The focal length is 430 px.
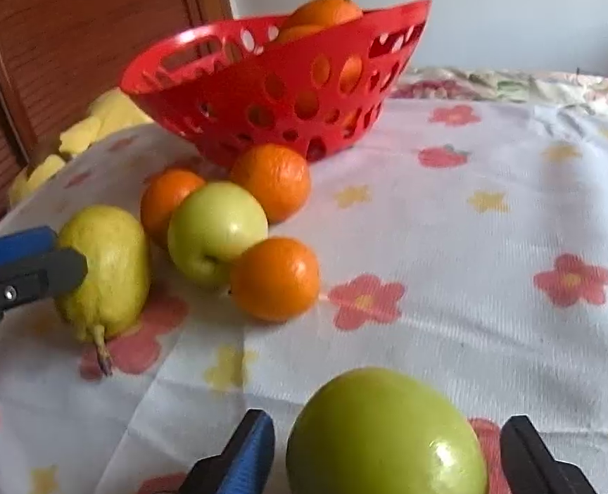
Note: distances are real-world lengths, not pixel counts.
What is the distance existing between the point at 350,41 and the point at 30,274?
0.186 metres

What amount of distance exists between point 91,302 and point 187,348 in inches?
2.00

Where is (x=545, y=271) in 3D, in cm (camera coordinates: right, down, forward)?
(10.6, 0.9, 17.0)

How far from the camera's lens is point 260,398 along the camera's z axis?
154 mm

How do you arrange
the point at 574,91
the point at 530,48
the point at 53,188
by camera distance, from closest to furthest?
the point at 53,188
the point at 574,91
the point at 530,48

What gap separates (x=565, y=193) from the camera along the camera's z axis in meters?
0.213

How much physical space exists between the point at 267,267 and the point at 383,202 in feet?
0.318

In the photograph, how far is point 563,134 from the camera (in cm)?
27.4

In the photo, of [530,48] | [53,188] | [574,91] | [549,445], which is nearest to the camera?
[549,445]

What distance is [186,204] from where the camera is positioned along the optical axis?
19.6cm

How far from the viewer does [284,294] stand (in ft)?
0.553

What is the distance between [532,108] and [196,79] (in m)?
0.266

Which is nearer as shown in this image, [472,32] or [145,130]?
[145,130]

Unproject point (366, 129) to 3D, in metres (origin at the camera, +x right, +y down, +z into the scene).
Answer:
(0.042, -0.086, 0.304)

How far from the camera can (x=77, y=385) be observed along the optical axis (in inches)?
7.24

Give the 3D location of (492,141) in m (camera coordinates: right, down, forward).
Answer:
(0.129, -0.078, 0.280)

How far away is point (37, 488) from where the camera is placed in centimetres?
14.1

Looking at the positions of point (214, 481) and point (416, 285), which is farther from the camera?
point (416, 285)

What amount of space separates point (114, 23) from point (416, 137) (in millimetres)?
1024

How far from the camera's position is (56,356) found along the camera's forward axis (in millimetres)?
205

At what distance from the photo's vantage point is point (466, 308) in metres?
0.166

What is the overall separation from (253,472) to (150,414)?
87 mm

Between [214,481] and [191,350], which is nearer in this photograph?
[214,481]
